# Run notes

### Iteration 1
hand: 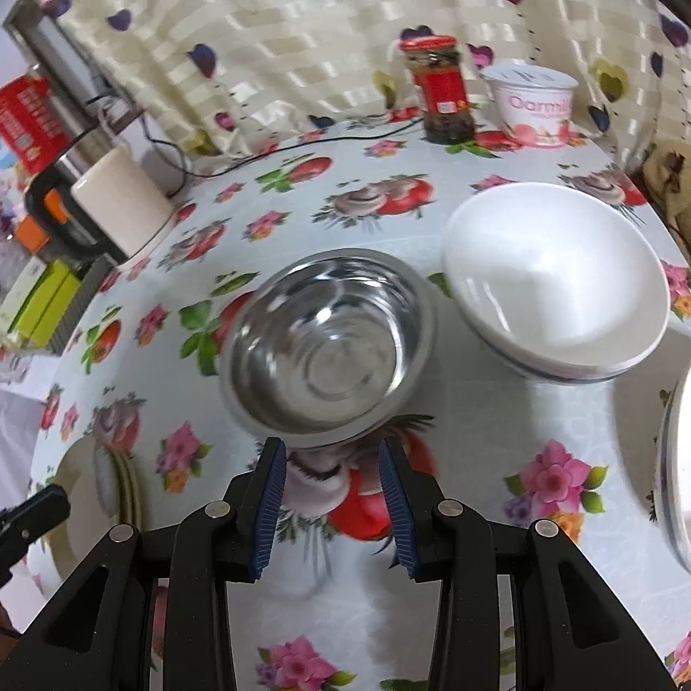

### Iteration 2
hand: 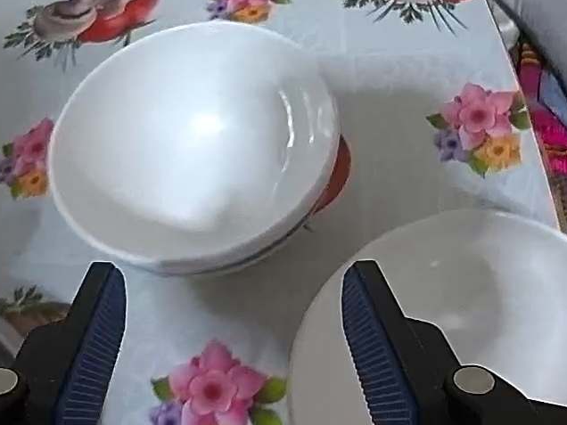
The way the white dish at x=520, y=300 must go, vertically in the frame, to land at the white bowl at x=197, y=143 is up.
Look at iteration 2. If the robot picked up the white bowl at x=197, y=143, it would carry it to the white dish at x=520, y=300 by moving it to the right in the frame.
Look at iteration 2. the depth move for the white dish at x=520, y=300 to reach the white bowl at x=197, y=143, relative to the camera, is farther
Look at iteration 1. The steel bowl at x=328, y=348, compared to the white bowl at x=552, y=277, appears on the left side in the image.
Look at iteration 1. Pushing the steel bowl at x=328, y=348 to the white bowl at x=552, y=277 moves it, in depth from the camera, closer
